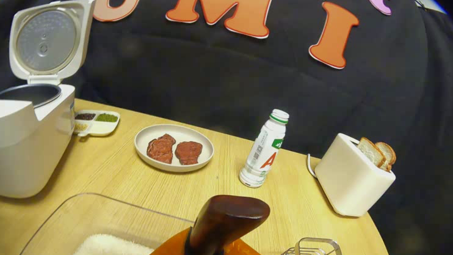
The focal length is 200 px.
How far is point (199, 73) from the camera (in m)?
0.656
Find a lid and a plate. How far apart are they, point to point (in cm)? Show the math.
Lid: pixel (60, 57), depth ≈ 33.9 cm
Plate: pixel (182, 133), depth ≈ 58.3 cm
Difference in the image plane ≈ 35.1 cm
Depth difference = 58.3 − 33.9 = 24.4 cm
Total distance = √(difference in the image plane² + depth difference²) = √(35.1² + 24.4²) = 42.7 cm
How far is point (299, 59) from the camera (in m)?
0.555
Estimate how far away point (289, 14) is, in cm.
47.5
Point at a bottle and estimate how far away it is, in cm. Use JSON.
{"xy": [261, 158], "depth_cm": 39.7}
